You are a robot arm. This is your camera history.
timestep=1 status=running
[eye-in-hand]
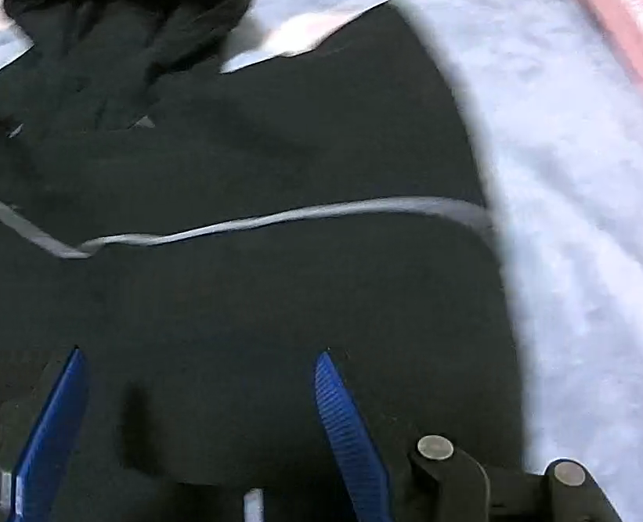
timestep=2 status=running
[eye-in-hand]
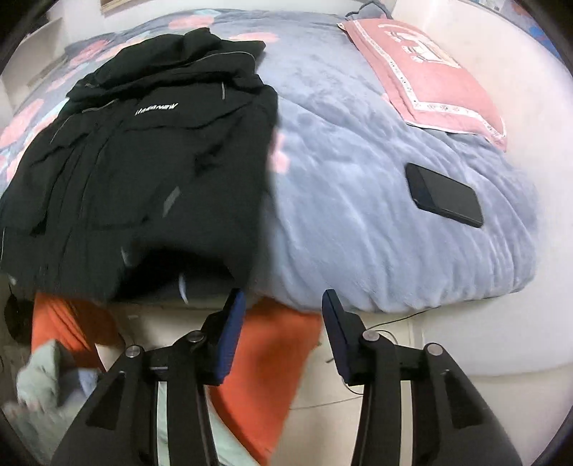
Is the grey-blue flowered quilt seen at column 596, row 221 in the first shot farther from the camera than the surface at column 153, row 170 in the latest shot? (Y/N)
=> Y
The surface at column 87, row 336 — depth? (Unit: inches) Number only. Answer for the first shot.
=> 6.7
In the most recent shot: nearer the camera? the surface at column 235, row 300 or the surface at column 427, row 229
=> surface at column 235, row 300
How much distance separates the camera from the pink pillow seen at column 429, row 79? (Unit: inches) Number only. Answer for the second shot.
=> 12.6
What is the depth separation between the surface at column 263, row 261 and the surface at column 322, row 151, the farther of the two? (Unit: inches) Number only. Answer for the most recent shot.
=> 2.4
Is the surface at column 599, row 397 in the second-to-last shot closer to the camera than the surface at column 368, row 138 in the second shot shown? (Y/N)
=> Y
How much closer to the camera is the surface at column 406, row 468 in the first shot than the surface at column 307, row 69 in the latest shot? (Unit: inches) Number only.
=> 11.4
